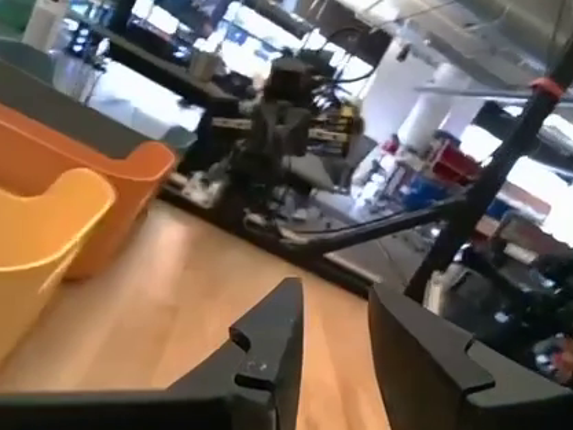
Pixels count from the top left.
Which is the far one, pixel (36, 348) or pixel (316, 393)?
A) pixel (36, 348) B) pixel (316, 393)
B)
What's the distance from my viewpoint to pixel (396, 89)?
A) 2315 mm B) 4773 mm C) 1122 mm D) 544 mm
B)
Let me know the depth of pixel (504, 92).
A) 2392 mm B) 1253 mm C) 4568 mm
C)
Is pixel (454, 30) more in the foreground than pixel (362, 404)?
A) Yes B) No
B)
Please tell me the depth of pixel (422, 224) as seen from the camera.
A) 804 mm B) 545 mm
A)
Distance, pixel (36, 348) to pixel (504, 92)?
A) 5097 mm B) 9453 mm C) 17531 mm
A)
